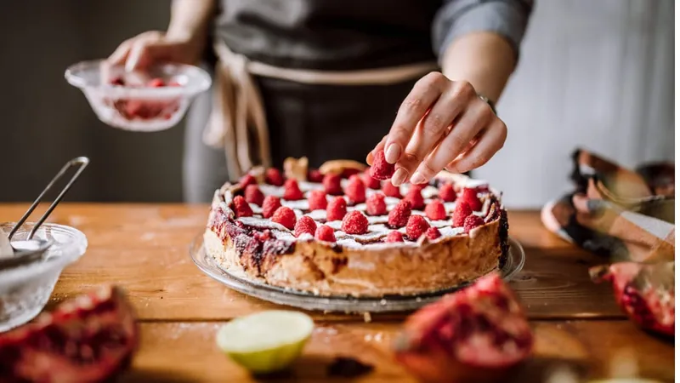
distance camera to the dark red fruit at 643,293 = 770 millimeters
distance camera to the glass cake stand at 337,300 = 819 millimeters
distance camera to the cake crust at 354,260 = 820 millimeters
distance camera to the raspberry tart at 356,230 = 897 millimeters
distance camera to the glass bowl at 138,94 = 1076 millimeters
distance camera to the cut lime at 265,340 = 720 millimeters
